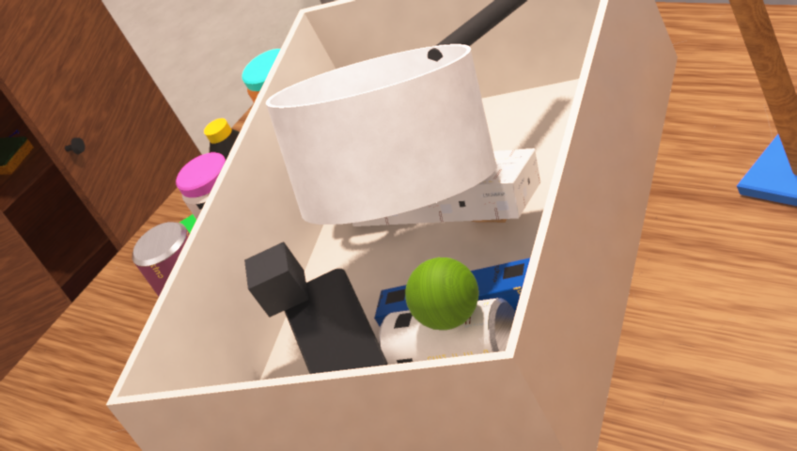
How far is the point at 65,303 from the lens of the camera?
2.55 m

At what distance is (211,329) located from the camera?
1.56 meters

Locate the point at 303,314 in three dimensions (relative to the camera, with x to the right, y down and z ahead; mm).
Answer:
(-93, 86, 1536)

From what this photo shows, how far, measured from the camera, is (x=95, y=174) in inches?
102.95

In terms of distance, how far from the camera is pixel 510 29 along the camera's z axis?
1.76m

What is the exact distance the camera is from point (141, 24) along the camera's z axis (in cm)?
393.8

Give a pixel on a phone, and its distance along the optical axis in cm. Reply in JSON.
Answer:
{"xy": [334, 327], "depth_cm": 151.3}

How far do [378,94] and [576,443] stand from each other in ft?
1.15

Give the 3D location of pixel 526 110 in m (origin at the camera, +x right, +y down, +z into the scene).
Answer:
(0.145, -0.130, 1.782)

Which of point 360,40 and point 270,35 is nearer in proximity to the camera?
point 360,40

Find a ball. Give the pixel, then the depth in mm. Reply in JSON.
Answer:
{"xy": [442, 293], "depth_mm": 1406}

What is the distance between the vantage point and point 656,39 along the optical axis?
1679 mm

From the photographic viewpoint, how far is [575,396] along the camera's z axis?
4.375 feet

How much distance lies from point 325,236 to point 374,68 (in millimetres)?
252

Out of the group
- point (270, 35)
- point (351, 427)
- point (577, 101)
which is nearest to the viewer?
point (351, 427)

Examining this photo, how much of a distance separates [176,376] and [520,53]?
560 millimetres

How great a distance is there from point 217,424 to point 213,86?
2207mm

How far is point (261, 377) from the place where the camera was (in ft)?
5.34

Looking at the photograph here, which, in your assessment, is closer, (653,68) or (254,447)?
(254,447)
